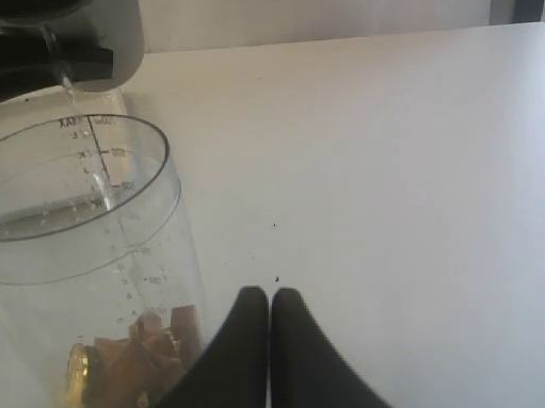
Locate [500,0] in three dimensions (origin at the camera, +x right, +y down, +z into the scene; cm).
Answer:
(30.1, -26.9, 70.5)

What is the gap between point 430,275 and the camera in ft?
1.168

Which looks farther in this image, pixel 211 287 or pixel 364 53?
pixel 364 53

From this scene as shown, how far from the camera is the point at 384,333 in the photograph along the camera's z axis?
0.320 m

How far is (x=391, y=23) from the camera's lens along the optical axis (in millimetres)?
708

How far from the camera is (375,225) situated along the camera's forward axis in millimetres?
401

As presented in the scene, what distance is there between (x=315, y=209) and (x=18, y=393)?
0.240m

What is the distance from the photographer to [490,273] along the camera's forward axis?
13.94 inches

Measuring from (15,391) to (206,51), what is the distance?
1.722ft

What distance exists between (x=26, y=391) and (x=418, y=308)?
24.1 cm

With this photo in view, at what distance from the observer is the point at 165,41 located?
711 mm

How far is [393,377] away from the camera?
11.65 inches

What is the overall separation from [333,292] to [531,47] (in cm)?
47.0

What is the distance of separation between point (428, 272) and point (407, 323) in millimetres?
48

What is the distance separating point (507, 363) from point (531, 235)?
11.8 centimetres

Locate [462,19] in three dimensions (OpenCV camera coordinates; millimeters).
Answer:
(252, -245, 709)

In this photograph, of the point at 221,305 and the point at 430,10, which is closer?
the point at 221,305

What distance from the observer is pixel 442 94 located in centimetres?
56.5

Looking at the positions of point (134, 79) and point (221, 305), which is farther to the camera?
point (134, 79)

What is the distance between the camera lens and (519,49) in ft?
2.100

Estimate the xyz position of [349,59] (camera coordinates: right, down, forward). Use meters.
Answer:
(0.096, -0.182, 0.661)
